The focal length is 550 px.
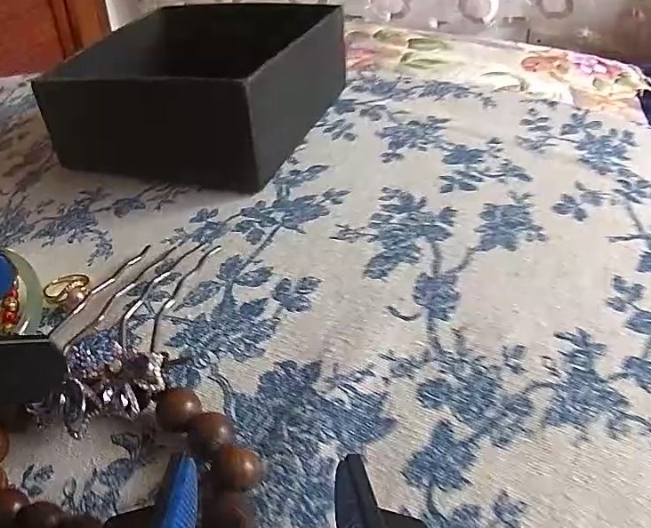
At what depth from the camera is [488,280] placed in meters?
0.20

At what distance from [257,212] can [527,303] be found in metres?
0.12

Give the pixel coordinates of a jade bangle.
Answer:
[29,280]

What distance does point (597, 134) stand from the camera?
0.29 metres

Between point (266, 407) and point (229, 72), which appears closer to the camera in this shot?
point (266, 407)

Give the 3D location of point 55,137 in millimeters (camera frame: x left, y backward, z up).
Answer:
(142, -264, 72)

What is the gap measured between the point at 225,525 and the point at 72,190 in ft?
0.67

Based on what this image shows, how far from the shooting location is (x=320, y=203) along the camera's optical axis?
0.791 ft

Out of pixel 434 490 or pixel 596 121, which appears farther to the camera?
pixel 596 121

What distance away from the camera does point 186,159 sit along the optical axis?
0.24 metres

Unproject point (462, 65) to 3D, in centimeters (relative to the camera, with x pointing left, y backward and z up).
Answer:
(-30.7, -113.8, 44.4)

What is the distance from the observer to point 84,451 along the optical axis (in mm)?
149

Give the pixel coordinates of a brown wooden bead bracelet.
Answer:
[221,440]

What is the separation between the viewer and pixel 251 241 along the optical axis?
0.731 feet

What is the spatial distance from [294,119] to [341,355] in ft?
0.45

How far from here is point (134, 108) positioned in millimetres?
234

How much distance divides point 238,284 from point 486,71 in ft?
3.56

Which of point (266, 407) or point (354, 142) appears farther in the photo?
point (354, 142)

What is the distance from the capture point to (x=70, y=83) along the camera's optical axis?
235mm

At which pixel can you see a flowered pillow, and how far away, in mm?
(492, 58), 1176 mm

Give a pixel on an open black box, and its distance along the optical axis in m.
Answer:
(198, 102), 0.221 m
